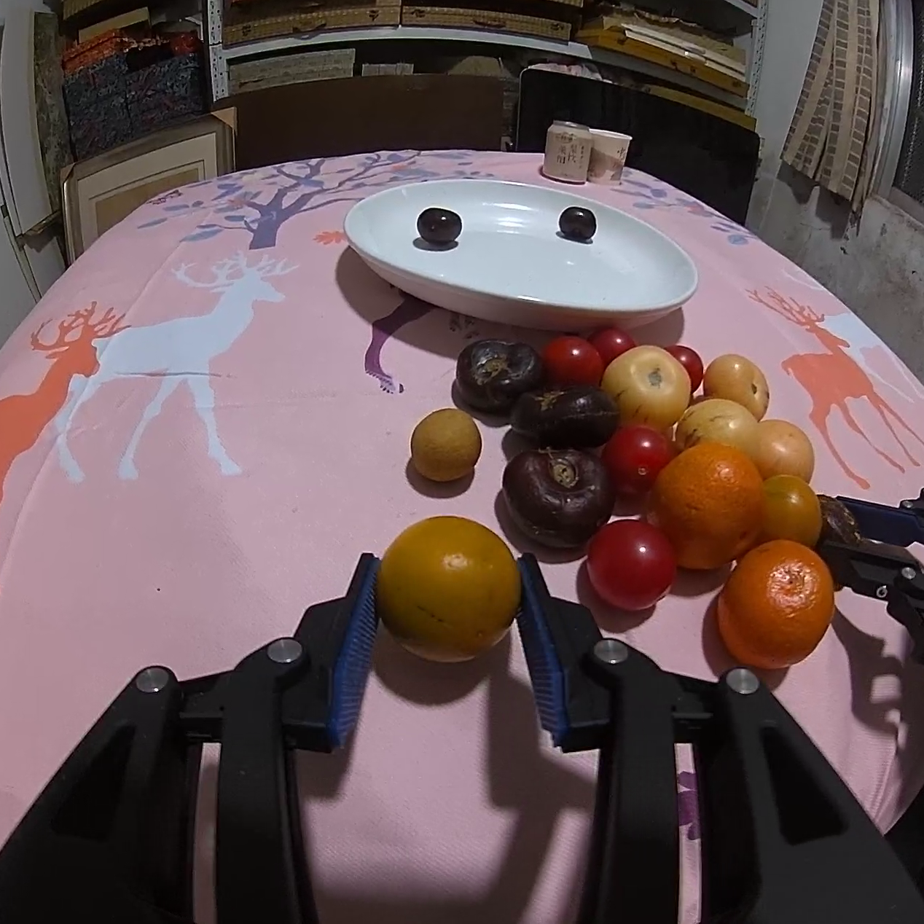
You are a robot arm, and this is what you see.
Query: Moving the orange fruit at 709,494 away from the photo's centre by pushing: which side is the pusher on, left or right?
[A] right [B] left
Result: [B] left
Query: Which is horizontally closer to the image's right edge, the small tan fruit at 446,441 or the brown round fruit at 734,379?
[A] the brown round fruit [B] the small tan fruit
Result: [A] the brown round fruit
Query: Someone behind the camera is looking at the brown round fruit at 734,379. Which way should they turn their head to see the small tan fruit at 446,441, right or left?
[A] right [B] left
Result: [B] left
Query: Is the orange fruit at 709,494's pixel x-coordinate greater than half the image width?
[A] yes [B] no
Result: [A] yes
